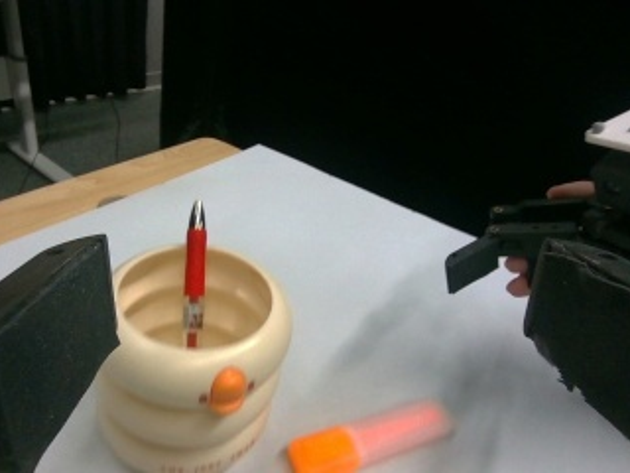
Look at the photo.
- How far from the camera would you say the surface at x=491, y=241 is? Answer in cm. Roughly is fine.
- roughly 28cm
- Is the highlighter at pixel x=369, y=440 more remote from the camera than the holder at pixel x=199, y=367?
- yes
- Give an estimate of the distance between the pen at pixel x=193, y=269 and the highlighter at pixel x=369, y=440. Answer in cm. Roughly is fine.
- roughly 15cm
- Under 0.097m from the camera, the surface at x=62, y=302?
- yes
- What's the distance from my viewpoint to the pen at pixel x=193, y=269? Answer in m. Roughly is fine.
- roughly 0.24m
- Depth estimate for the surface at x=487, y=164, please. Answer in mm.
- roughly 1077mm
